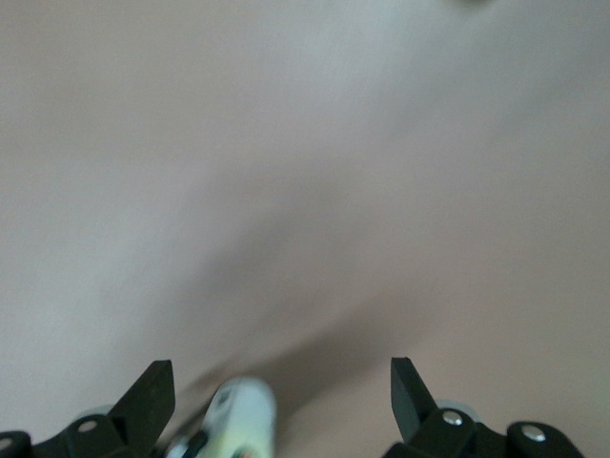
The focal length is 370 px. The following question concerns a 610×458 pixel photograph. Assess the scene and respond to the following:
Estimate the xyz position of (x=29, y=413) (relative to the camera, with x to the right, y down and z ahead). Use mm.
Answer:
(-327, 215, 430)

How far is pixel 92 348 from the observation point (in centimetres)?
40.7

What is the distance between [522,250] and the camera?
382mm

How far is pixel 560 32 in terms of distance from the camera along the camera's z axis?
32.5cm

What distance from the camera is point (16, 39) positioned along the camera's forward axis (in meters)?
0.322

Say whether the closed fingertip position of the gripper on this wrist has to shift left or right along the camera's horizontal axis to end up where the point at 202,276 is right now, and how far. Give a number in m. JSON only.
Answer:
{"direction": "left", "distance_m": 0.099}

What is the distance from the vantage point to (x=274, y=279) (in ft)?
1.272

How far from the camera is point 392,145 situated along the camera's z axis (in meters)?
0.351

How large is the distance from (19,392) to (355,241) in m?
0.422

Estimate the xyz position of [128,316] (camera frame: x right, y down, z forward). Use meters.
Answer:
(-0.194, 0.093, 0.398)

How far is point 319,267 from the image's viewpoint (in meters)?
0.385

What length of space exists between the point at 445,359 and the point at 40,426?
48.2 centimetres

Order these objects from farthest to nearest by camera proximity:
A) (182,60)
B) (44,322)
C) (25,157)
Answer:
(44,322) → (25,157) → (182,60)

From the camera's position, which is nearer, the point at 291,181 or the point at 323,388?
the point at 291,181

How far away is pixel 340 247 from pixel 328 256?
16 millimetres

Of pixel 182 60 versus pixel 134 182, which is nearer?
pixel 182 60

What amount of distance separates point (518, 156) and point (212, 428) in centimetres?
40.2

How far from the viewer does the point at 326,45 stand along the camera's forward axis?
326mm

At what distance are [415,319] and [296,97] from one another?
26.1cm

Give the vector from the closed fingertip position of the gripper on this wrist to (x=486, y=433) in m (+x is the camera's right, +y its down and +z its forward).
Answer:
(0.062, -0.002, -0.059)

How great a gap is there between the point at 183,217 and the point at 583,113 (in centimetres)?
39.7

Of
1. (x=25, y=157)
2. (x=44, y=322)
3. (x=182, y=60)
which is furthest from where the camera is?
(x=44, y=322)

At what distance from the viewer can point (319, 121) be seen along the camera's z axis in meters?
0.344

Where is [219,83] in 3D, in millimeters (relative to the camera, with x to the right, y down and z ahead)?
(-79, -133, 334)

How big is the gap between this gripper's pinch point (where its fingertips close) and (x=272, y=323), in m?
0.244

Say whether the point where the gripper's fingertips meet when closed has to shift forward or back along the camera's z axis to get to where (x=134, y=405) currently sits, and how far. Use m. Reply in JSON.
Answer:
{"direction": "back", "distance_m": 0.049}

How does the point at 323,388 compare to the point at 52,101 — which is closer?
the point at 52,101
